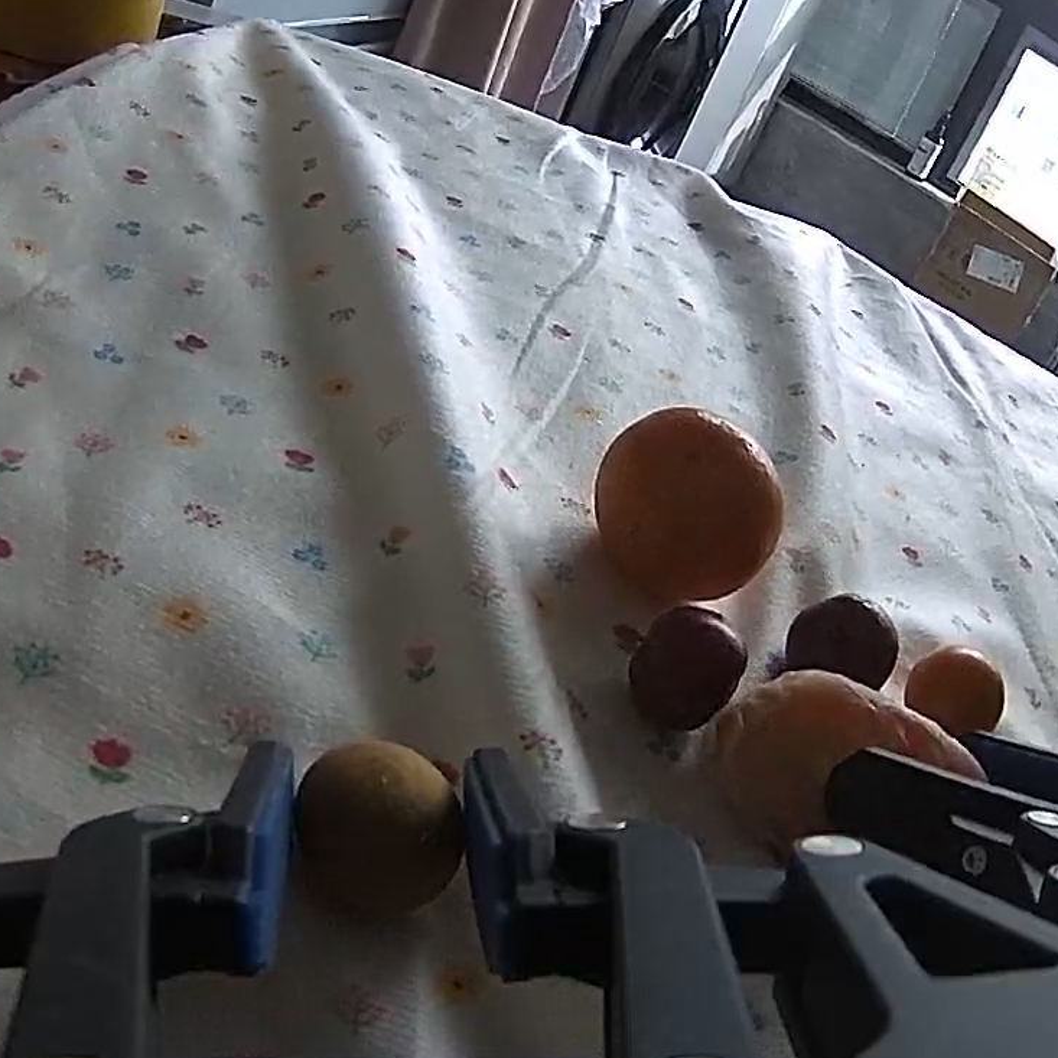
Operator: Suppose the small brown round fruit at pixel (376, 816) gets carried past the small orange fruit at pixel (687, 490) to its far side. Would it go right or left across the image? Return JSON.
Robot: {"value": "right"}
Operator: If a person described the small brown round fruit at pixel (376, 816) as being to the left of the small orange fruit at pixel (687, 490) here, did they get it right? Return JSON.
Robot: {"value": "yes"}
Operator: Relative to the small brown round fruit at pixel (376, 816), does the small orange fruit at pixel (687, 490) belong to the background or the foreground of the shot? Return JSON.
Robot: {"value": "the background"}
